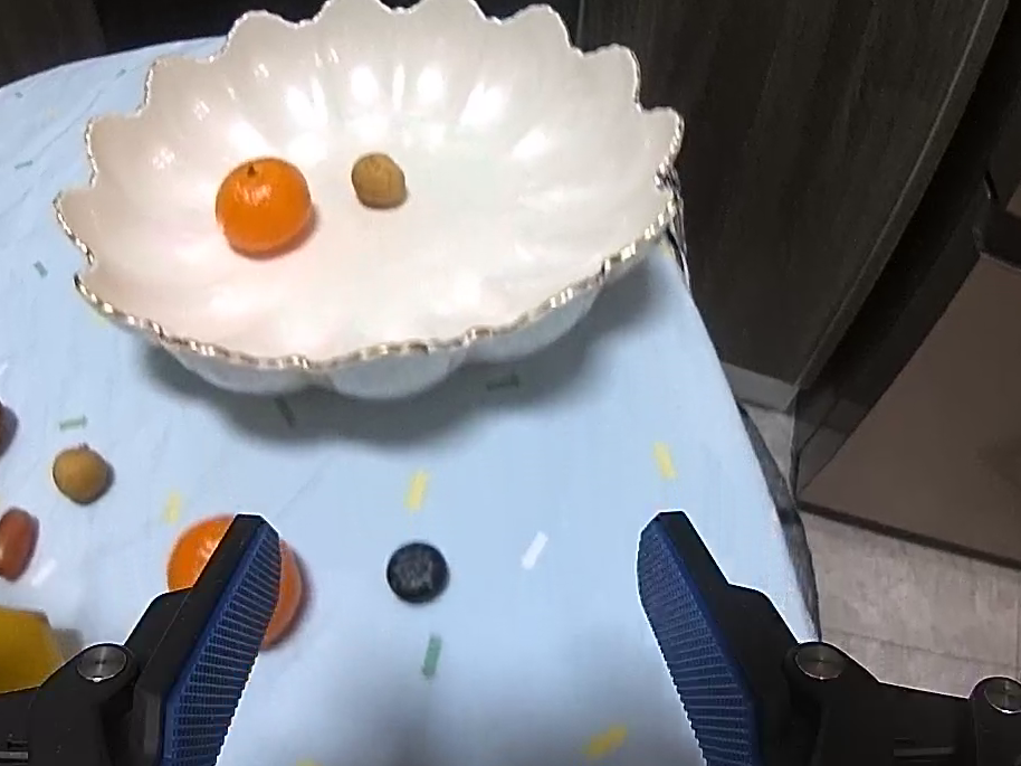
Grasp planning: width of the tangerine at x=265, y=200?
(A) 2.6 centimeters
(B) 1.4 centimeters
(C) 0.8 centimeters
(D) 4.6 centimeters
D
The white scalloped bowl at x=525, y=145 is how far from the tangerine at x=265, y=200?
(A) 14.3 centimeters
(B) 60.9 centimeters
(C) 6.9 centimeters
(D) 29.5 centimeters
A
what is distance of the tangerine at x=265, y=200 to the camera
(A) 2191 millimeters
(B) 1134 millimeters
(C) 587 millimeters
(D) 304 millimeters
D
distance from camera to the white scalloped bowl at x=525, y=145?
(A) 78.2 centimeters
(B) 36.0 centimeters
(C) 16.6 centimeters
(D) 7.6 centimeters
B
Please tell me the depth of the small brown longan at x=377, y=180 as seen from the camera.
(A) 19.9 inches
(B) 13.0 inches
B
